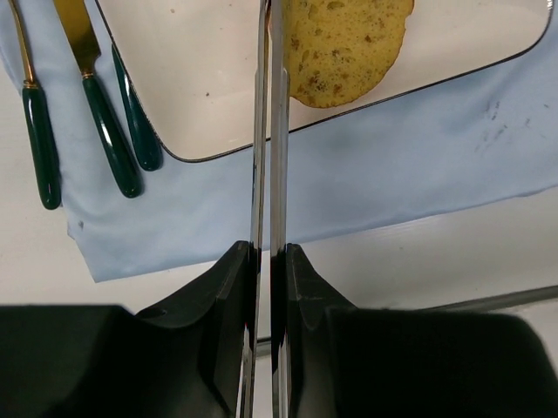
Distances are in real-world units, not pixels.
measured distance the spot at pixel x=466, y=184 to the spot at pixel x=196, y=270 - 8 inches
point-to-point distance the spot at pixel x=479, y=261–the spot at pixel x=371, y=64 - 8 inches
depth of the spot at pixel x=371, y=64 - 7 inches
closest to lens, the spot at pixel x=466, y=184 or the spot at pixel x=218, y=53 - the spot at pixel x=218, y=53
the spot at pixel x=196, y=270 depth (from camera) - 11 inches
